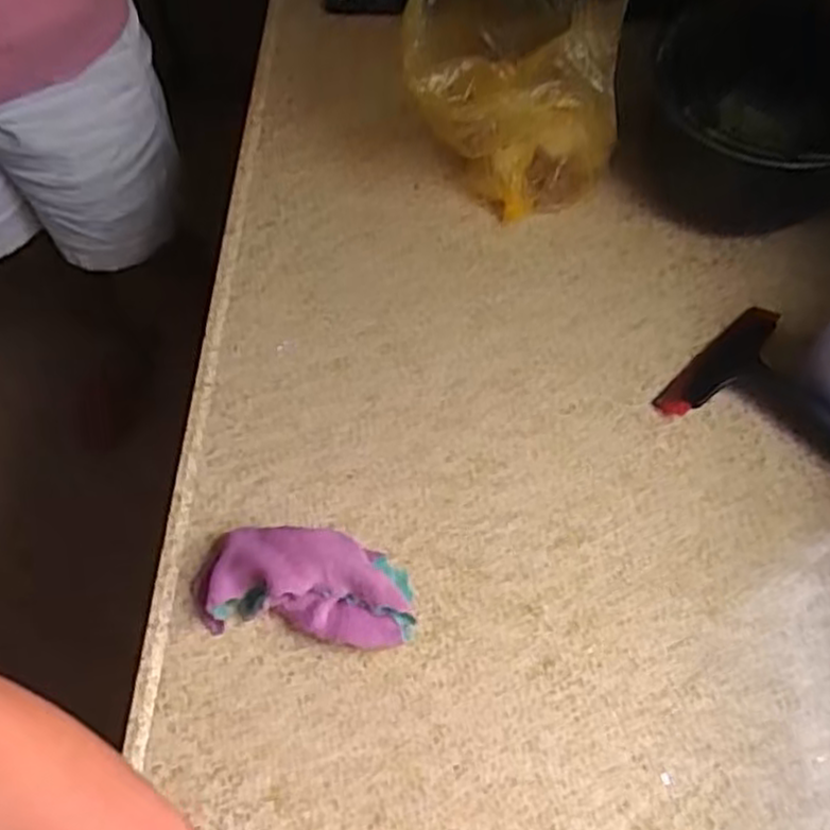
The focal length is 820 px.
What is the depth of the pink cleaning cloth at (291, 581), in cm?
59.3
